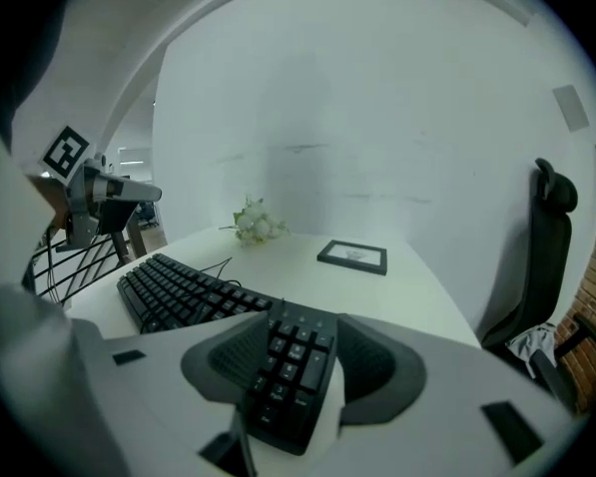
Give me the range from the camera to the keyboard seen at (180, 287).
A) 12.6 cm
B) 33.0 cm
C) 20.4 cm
C) 20.4 cm
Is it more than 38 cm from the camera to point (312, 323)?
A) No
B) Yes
A) No
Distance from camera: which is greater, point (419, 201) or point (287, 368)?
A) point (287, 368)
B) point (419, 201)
B) point (419, 201)
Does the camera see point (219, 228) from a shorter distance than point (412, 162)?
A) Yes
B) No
B) No
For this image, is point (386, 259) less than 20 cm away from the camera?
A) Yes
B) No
B) No
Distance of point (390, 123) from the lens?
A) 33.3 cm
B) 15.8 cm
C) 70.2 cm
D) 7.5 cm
A) 33.3 cm
